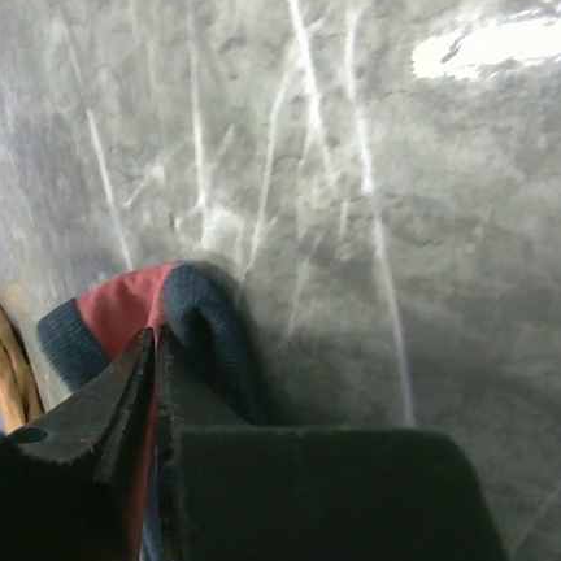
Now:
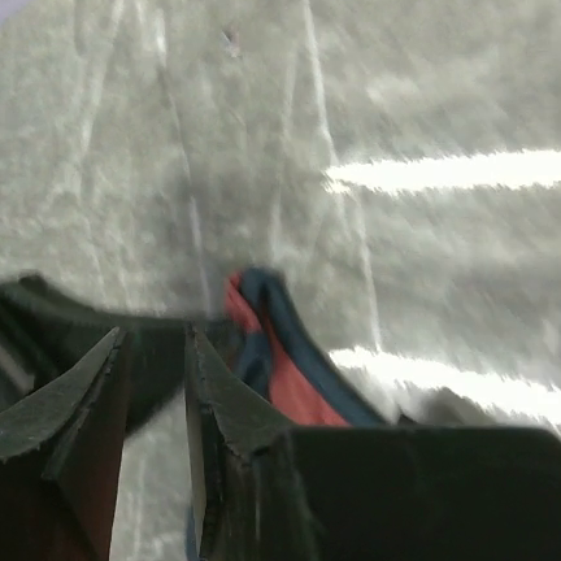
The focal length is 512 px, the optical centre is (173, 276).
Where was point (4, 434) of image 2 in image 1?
on the gripper
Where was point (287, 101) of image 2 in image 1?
out of view
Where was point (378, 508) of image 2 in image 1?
on the gripper
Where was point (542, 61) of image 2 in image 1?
out of view
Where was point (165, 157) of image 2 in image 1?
[50, 43]
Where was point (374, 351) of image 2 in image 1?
hidden
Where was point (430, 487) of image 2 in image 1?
on the gripper
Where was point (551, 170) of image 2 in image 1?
out of view
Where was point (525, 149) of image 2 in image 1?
out of view
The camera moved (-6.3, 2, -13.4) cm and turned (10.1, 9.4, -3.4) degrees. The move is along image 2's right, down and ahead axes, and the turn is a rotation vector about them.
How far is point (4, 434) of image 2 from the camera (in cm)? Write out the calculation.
Match in image 1: it moves with the camera, so can't triangulate
Depth ≈ 7.4 cm
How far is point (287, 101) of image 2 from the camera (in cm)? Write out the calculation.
Match in image 1: out of view, so can't triangulate
Depth ≈ 23.6 cm
